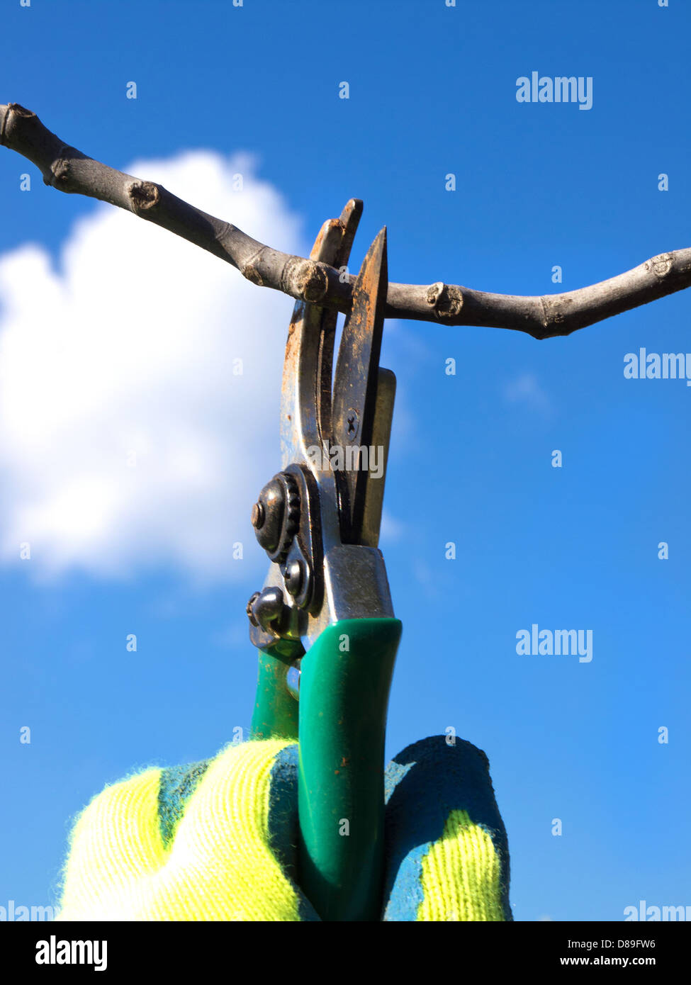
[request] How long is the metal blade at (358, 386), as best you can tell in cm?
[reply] 7.1 cm.
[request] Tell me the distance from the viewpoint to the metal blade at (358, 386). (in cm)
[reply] 36.4 cm.
